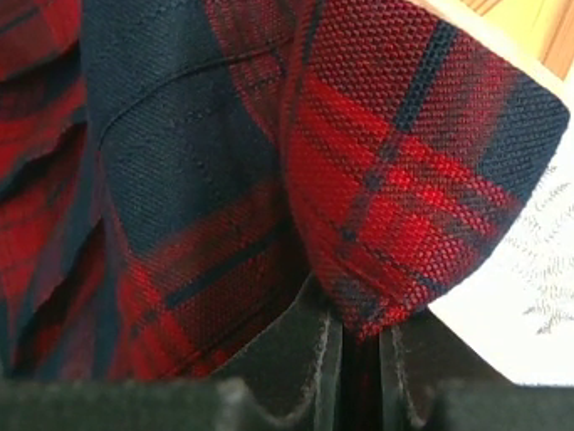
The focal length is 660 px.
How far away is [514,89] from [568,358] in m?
0.457

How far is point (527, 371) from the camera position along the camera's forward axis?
0.477m

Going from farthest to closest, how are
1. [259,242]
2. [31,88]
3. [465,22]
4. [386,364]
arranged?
[465,22] → [31,88] → [259,242] → [386,364]

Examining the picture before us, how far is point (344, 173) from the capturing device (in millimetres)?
97

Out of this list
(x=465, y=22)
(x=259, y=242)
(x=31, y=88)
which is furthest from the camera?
(x=465, y=22)

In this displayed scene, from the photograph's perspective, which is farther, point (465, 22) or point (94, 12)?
point (465, 22)

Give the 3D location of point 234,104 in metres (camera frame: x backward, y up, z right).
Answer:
(-0.150, 0.025, -0.012)

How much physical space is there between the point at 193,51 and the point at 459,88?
0.075 metres

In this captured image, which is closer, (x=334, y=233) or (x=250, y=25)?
(x=334, y=233)

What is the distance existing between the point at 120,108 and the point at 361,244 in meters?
0.076

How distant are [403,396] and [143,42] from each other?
106 mm

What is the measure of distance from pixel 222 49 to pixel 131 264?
5.1 cm

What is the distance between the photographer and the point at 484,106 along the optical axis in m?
0.091

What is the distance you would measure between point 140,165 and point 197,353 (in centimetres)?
4.2

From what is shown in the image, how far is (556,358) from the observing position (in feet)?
1.594

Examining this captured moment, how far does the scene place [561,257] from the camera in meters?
0.499

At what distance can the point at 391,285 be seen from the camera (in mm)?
98

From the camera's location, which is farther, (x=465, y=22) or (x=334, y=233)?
(x=465, y=22)

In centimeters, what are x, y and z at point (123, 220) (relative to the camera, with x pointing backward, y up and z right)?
(-14.7, -0.1, -3.5)

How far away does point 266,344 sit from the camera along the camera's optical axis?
0.308 feet

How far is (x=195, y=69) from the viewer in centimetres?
14.8

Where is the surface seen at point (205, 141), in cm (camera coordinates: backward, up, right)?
(-14.6, 1.6, -1.7)

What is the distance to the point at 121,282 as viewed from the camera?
0.148 meters
